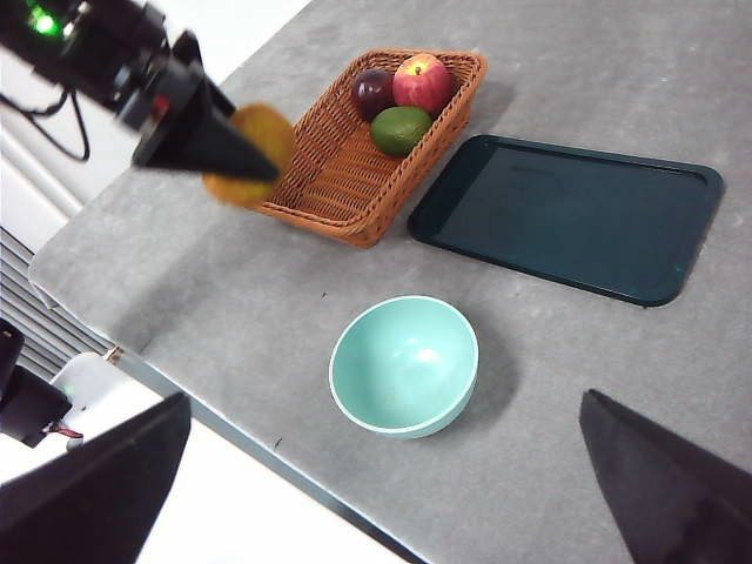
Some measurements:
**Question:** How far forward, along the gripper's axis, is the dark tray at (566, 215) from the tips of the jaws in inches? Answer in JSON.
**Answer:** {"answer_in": 15.5}

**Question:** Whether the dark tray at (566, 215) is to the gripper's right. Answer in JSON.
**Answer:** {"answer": true}

